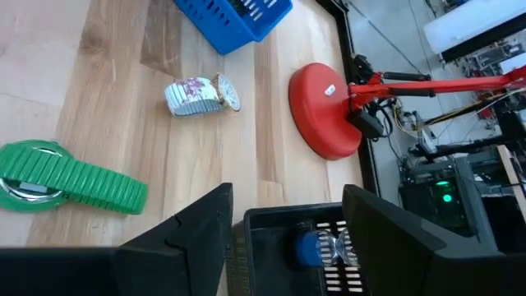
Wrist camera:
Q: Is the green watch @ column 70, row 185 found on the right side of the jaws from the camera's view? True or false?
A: false
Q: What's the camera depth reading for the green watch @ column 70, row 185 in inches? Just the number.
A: 5.8
